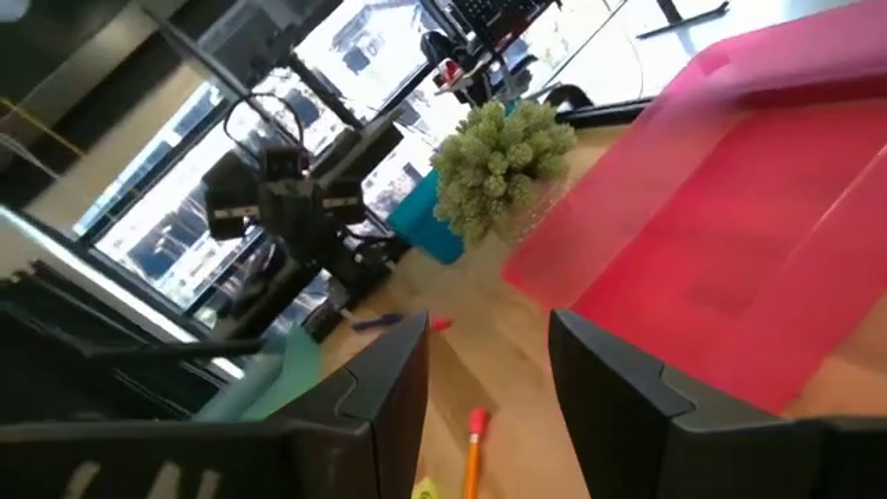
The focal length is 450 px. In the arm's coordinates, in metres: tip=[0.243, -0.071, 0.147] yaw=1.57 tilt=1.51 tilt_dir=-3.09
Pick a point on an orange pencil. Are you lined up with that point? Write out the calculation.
Orange pencil: at (478, 417)
Going straight down, the gripper lands: below the image
Error right in the image ≈ -0.120 m
Error up in the image ≈ 0.164 m
Image right, in the arm's axes = (cos(yaw), sin(yaw)) = (cos(1.57), sin(1.57)) = (0.001, 1.000)
Image up, in the arm's axes = (-sin(yaw), cos(yaw)) = (-1.000, 0.001)
Move = error right × image right + error up × image up = -0.120 × (0.001, 1.000) + 0.164 × (-1.000, 0.001) = (-0.164, -0.120) m
New position = tip + move = (0.243, -0.071) + (-0.164, -0.120) = (0.079, -0.191) m
Length of the move = √((-0.164)² + (-0.120)²) = 0.203 m
Lined up (within 0.02 m)? 0.203 ≥ 0.02, so no
